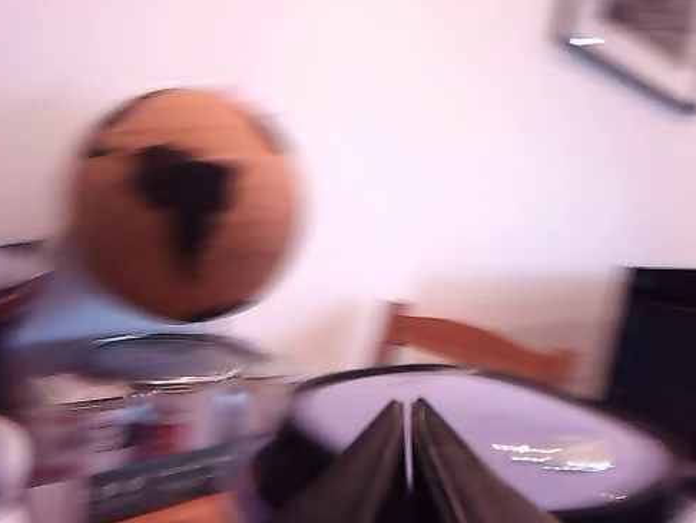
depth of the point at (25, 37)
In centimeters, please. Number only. 65.2
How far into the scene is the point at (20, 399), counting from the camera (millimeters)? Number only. 526
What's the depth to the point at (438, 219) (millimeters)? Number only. 1131
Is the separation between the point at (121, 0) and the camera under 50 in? Yep
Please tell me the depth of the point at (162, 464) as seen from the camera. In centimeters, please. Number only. 56.9
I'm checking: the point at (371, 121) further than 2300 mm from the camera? Nope
